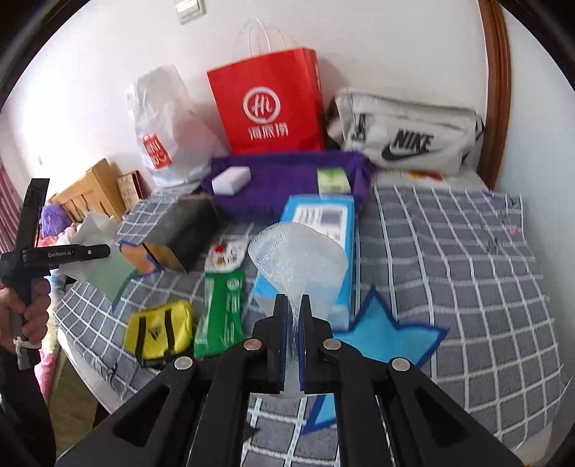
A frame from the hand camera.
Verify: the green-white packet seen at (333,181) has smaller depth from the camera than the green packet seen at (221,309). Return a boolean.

false

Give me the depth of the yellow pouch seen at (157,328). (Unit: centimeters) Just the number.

21.9

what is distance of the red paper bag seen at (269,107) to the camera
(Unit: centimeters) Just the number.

41.2

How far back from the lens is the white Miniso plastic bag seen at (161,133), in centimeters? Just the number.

40.0

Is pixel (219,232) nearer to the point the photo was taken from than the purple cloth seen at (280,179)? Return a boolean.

true

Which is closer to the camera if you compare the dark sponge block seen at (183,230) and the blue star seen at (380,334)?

blue star

